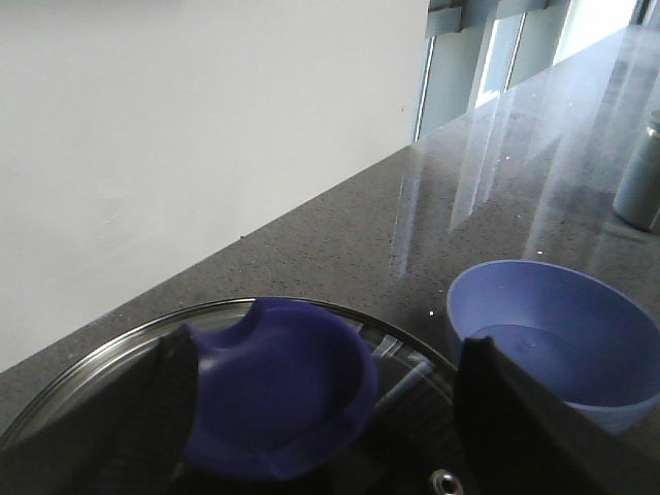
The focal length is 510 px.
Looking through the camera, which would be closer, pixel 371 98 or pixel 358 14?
pixel 358 14

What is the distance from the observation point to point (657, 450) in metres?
0.348

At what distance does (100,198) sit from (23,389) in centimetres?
14.0

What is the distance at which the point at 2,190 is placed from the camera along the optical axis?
0.320m

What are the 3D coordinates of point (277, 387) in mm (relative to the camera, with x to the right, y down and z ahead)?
(-14, 44, 140)

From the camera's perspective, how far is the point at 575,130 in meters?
0.862

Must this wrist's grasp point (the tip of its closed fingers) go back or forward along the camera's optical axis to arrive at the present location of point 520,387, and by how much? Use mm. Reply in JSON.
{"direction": "back", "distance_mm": 26}

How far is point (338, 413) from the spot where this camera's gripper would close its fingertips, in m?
0.023

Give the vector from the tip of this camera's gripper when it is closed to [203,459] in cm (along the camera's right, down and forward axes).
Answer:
(-2.9, 2.2, 0.4)

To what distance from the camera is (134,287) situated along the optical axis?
436 mm

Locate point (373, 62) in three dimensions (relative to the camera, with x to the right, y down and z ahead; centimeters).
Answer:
(5.1, -19.4, 60.2)

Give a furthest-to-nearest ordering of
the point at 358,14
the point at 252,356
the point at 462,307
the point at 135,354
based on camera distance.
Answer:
the point at 358,14
the point at 462,307
the point at 135,354
the point at 252,356

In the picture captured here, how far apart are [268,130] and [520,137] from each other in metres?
0.488

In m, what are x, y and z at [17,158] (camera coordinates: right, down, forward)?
(-0.195, -0.043, 0.320)

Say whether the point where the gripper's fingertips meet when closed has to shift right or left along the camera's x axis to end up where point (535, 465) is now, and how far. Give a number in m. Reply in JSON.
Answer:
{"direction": "right", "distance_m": 0.032}

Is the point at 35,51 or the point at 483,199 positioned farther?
the point at 483,199

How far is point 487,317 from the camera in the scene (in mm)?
413

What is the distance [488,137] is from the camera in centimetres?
80.8

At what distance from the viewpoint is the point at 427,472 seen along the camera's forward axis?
160 millimetres

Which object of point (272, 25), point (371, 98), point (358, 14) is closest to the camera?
point (272, 25)

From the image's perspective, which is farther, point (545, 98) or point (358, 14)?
point (545, 98)

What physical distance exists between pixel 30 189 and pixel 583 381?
1.350 ft

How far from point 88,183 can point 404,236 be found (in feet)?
1.033

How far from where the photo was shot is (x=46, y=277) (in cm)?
36.8

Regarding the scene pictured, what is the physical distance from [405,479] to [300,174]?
17.28 inches

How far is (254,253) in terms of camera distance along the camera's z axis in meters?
0.500

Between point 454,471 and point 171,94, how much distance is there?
1.097ft
